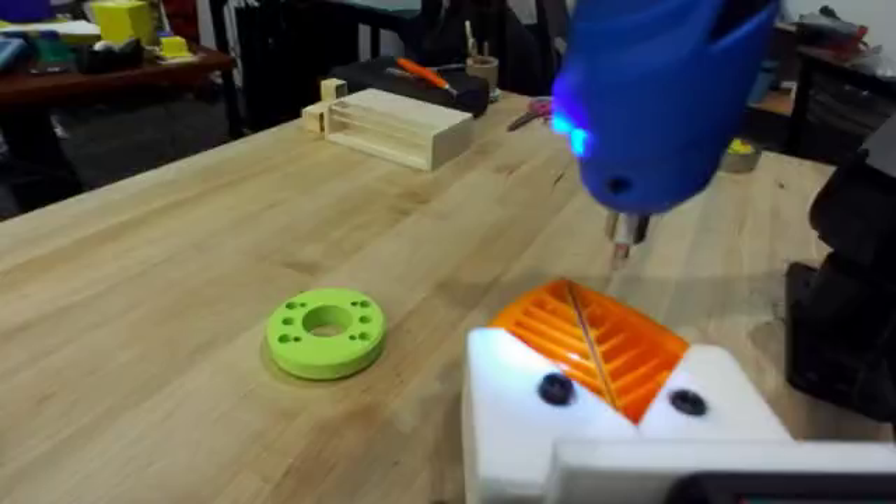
Edge to edge, how wide is the bright green disc located at <328, 324> in centimeters? Answer: 8.5 cm
From the image, estimate how long the wooden block located at <412, 132> really is. Measure in centimeters. Answer: 21.0 cm
What's the depth of the wooden block located at <412, 132> in this frame in centimeters? Answer: 67.1 cm
How far is the bright green disc located at <328, 324> away from the wooden block located at <412, 132> in centimeters? Answer: 34.5 cm
What's the camera's distance to the bright green disc located at <328, 324> in centimeters? Answer: 40.9 cm
